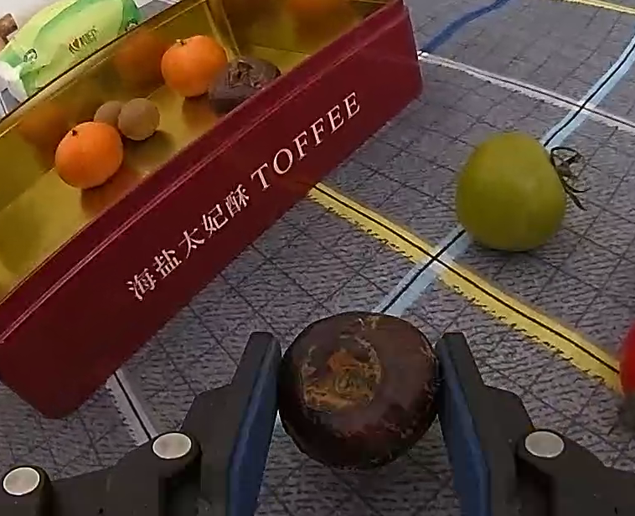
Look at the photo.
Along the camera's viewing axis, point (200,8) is 32 centimeters out.
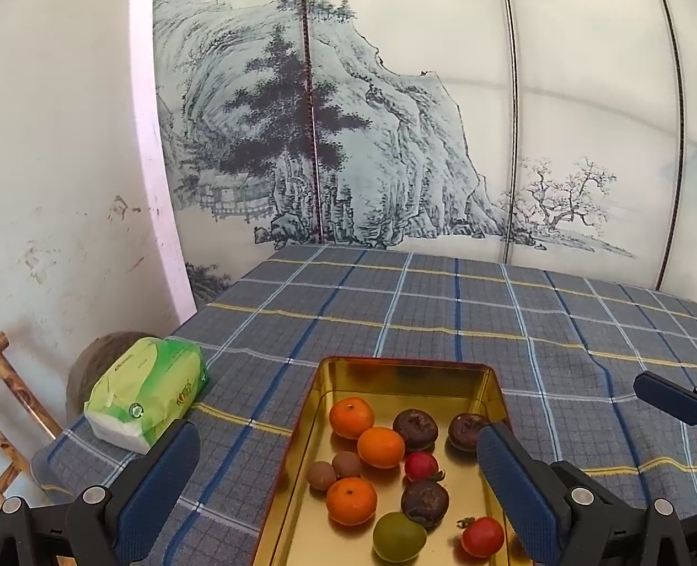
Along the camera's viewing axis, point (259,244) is 97 centimeters out.
